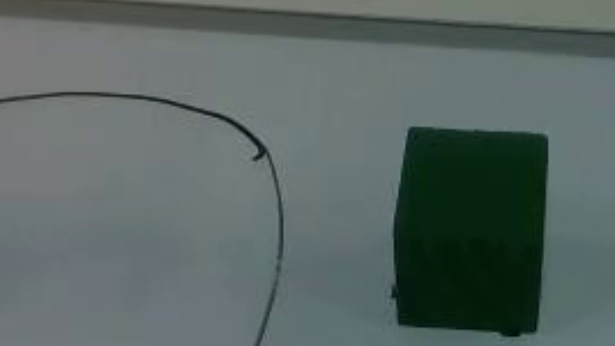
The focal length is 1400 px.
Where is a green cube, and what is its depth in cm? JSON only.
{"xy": [471, 227], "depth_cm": 44.8}
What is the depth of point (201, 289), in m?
0.500
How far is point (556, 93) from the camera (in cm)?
57.2
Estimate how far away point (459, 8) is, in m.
0.615
